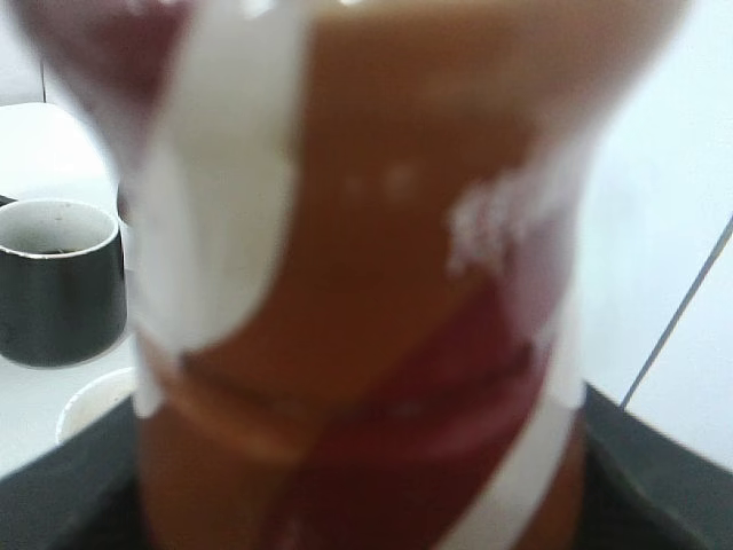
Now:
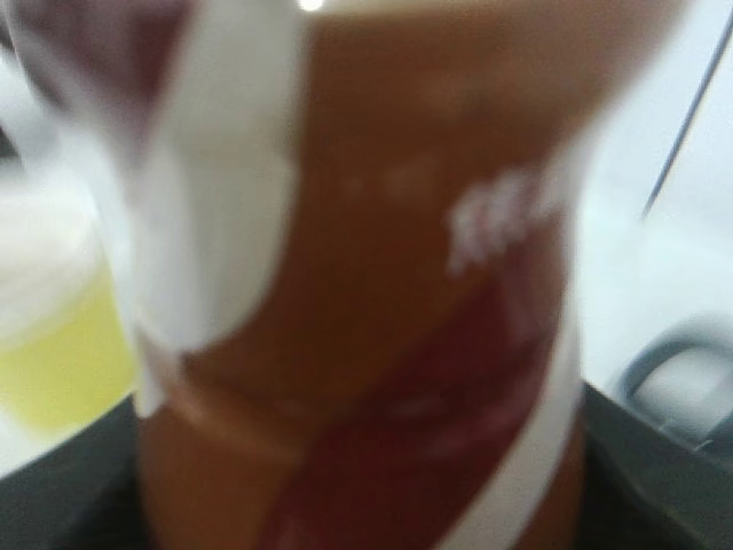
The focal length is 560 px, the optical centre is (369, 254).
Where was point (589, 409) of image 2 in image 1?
on the gripper
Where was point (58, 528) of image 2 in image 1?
on the gripper
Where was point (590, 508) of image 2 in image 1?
on the gripper
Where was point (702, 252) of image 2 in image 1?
hidden
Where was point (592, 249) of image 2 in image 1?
hidden
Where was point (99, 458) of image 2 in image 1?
on the gripper
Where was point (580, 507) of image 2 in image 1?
on the gripper
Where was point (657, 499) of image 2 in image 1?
on the gripper
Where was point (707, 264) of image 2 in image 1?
hidden
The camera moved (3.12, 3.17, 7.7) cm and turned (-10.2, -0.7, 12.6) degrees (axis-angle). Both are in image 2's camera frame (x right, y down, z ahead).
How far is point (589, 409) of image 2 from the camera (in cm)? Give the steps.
Match in image 1: it moves with the camera, so can't triangulate
Estimated depth ≈ 8.5 cm
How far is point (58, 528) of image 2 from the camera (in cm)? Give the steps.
Match in image 1: it moves with the camera, so can't triangulate
Estimated depth ≈ 5.8 cm
